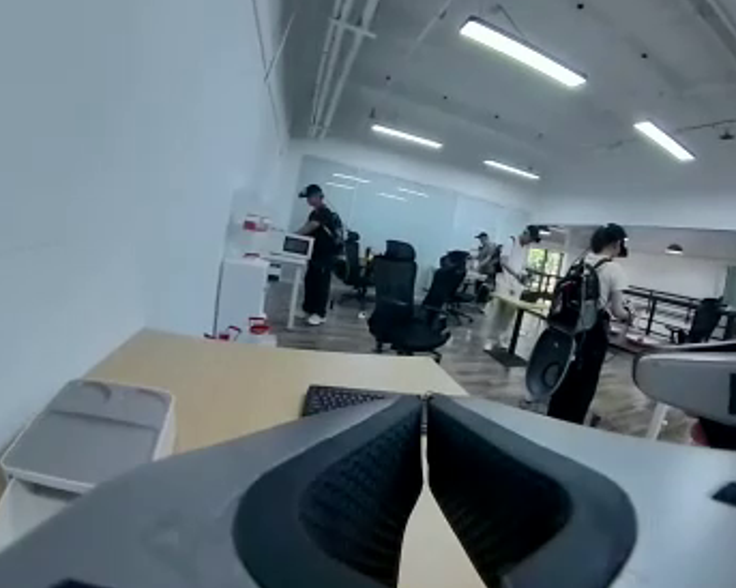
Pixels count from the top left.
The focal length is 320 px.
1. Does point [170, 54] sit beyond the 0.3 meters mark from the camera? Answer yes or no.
yes
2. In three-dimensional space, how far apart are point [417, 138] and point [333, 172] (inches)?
57.8 inches
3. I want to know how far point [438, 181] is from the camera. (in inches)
204.4 inches
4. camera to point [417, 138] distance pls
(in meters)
4.658 meters
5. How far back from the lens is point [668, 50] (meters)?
1.809 meters
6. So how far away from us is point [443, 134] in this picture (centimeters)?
497.6 centimeters
